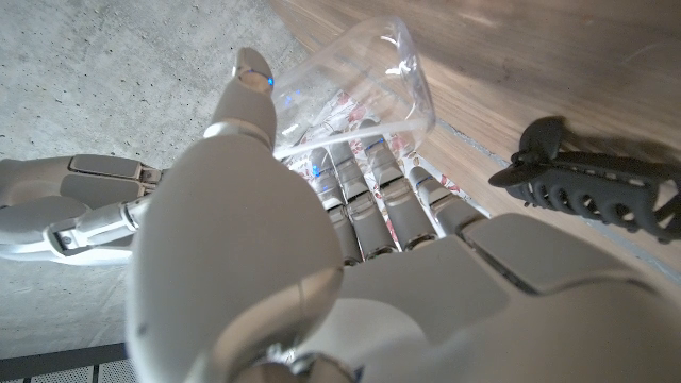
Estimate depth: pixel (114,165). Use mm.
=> 213 mm.
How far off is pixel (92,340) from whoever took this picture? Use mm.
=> 1093 mm.
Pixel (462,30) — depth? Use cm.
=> 14.7 cm.
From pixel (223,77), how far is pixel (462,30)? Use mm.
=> 721 mm.
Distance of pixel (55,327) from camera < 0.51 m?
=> No.
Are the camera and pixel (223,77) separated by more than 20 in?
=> Yes.
